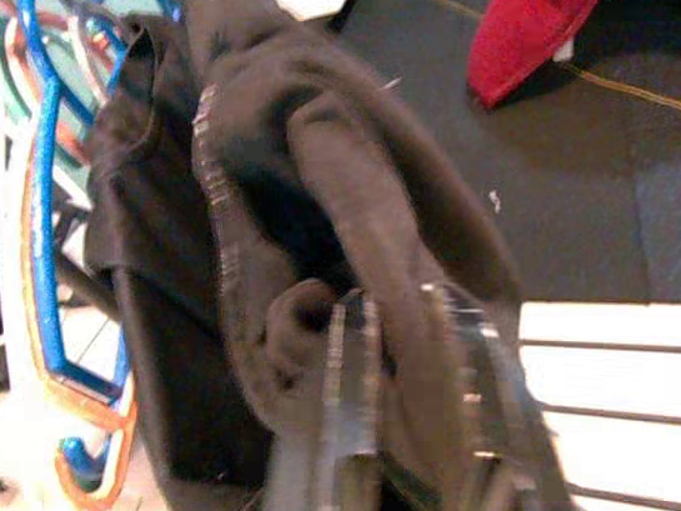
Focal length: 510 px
In terms of depth, which comes first from the camera: the spot at pixel (x=649, y=161) or the spot at pixel (x=256, y=31)?
spot at pixel (x=256, y=31)
Need the camera-distance difference: the spot at pixel (x=224, y=144) minus the spot at pixel (x=329, y=159). [millimeters] A rough figure will do.
23
please estimate depth for the spot at pixel (x=40, y=69)
[millimeters] A rough figure will do.
240
What depth would a depth sensor at the camera report for the spot at pixel (x=280, y=465) in millimeters? A rough figure will do.
70
Work out how far the spot at pixel (x=241, y=194) is from the camera's viewpoint. [millimeters] A rough figure will do.
133
What's the spatial distance between the spot at pixel (x=329, y=159) and the spot at pixel (x=241, y=194) in millimeters? A rough figure will do.
35
